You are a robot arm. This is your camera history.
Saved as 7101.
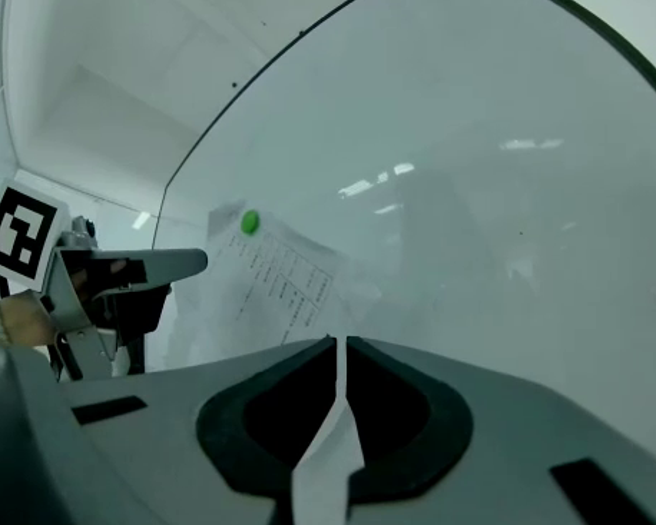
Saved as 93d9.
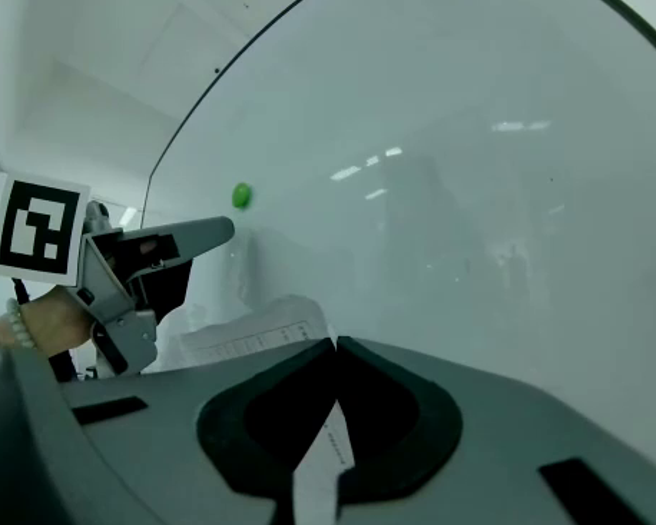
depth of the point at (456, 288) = 4 inches
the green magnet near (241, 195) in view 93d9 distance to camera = 9 inches
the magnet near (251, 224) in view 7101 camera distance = 10 inches
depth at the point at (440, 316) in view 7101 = 5 inches
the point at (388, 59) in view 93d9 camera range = 5 inches
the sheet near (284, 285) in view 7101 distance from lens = 8 inches
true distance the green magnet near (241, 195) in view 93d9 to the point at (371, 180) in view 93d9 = 6 inches
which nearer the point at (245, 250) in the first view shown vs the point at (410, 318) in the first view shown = The point at (410, 318) in the first view shown
